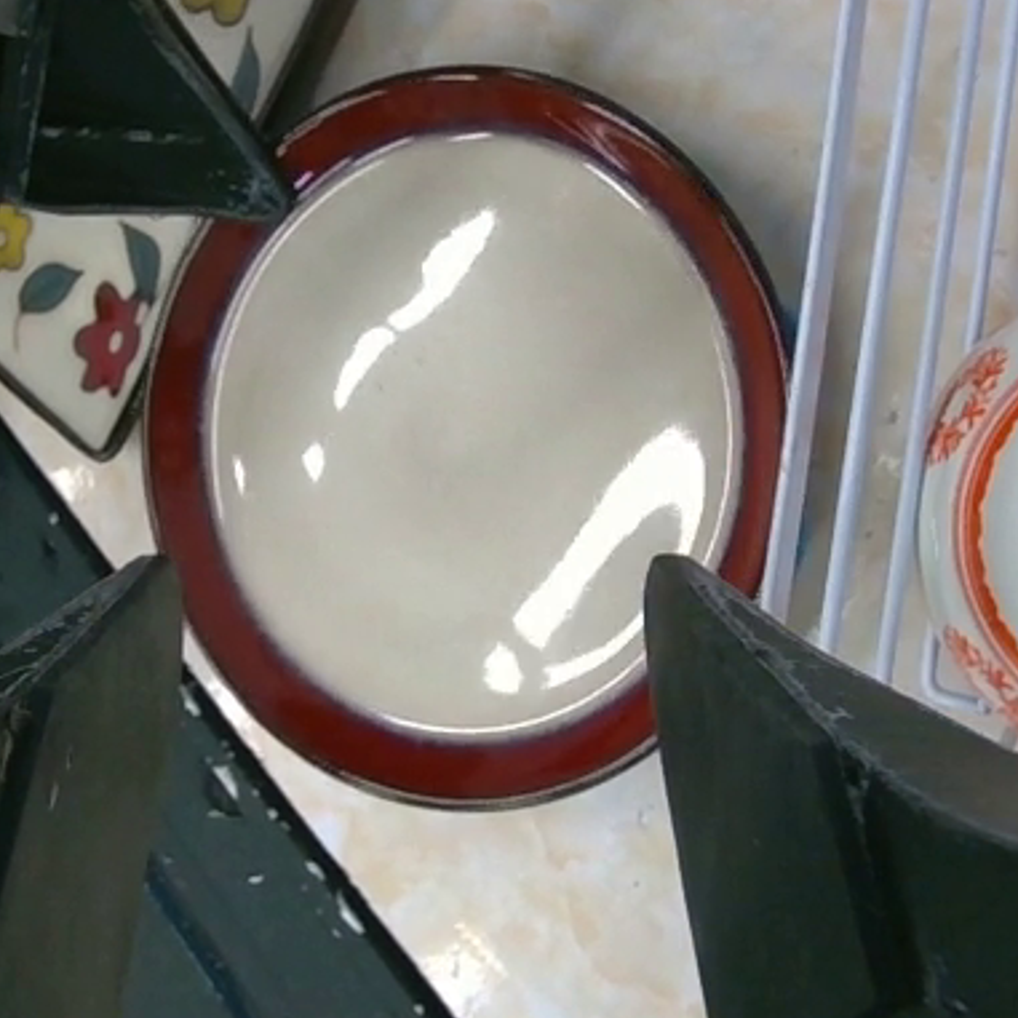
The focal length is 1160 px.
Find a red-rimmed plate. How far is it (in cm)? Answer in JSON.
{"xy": [463, 418], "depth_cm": 32.9}
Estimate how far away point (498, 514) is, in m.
0.324
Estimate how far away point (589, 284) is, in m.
0.310
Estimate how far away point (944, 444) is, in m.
0.230
